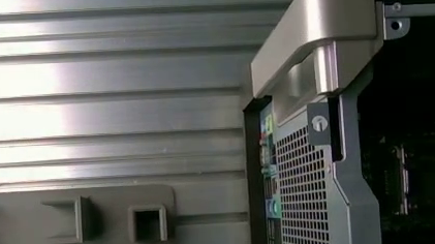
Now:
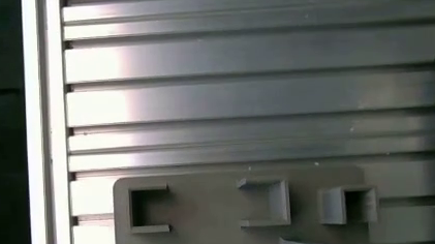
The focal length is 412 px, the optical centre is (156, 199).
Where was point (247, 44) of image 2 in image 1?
[67, 68]
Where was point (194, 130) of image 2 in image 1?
[15, 150]
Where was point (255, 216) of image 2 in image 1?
[68, 232]
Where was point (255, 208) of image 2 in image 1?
[69, 225]
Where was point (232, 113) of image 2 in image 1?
[52, 133]
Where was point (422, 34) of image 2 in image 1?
[231, 60]
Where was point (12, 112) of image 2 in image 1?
out of view
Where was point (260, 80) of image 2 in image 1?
[79, 102]
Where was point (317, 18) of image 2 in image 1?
[134, 43]
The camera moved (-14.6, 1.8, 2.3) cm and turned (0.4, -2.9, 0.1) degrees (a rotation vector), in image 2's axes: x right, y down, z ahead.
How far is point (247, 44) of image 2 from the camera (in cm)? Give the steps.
Match in image 1: (67, 68)
Lens distortion: small
Without the rotation = (67, 68) rotated by (-0.4, 2.9, -0.1) degrees = (89, 73)
Disparity in x = 89 − 247 = -158 px
Pixels from centre = 89 − 156 = -67 px
Depth = (focal length × move right − pixels from centre × move ahead) ÷ disparity = (412 × (-14.6) − (-67) × 2.3) ÷ (-158) = (-6015.2 − (-154.1)) ÷ (-158) = -5861.1 ÷ (-158) = 37.1 cm
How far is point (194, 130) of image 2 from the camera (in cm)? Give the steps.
Match in image 1: (15, 150)
Lens distortion: small
Without the rotation = (15, 150) rotated by (-0.4, 2.9, -0.1) degrees = (38, 154)
Disparity in x = 38 − 194 = -156 px
Pixels from centre = 38 − 156 = -118 px
Depth = (focal length × move right − pixels from centre × move ahead) ÷ disparity = (412 × (-14.6) − (-118) × 2.3) ÷ (-156) = (-6015.2 − (-271.4)) ÷ (-156) = -5743.8 ÷ (-156) = 36.8 cm
